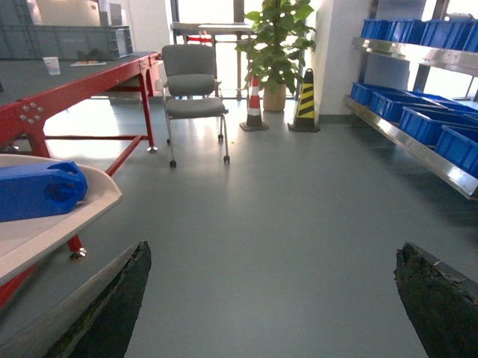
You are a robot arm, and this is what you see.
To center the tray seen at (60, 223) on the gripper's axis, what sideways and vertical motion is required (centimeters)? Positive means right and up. (-17.8, -9.5)
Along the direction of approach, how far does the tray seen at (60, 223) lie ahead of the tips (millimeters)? 135
